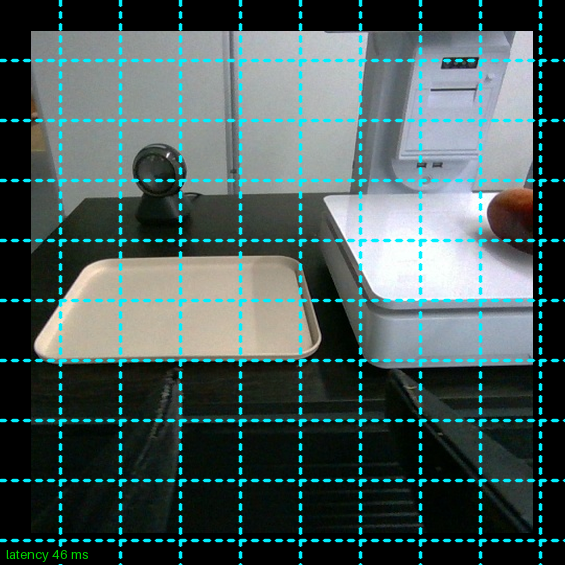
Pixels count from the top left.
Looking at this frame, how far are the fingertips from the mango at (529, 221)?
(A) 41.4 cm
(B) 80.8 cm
A

